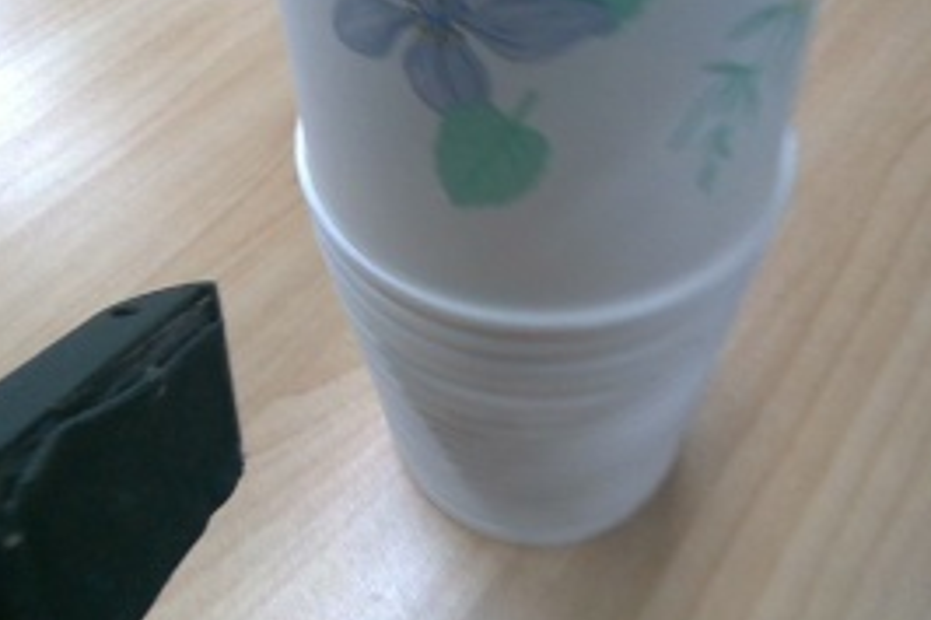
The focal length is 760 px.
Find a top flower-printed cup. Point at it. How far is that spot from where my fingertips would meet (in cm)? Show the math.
Where the fingertips would meet: pixel (620, 336), depth ≈ 11.2 cm
Top flower-printed cup: pixel (547, 61), depth ≈ 6.8 cm
Forward = object depth - fingertip depth = 6.8 - 11.2 = -4.4 cm
Right of the fingertips ≈ -1.0 cm
Down from the fingertips ≈ -2.5 cm
Distance = sqrt(forward^2 + right^2 + down^2) = sqrt((-4.4)^2 + (-1.0)^2 + (-2.5)^2) = 5.2 cm
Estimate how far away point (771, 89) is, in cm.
8.1
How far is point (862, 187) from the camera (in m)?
0.237
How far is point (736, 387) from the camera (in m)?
0.199
